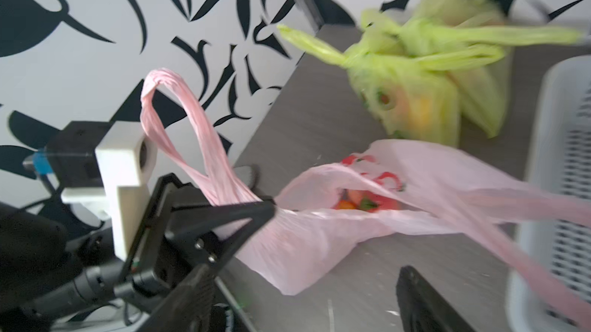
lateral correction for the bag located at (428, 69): right
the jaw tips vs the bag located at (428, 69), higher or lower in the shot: lower
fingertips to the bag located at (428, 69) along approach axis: 0.32 m
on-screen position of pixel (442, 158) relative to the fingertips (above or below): above
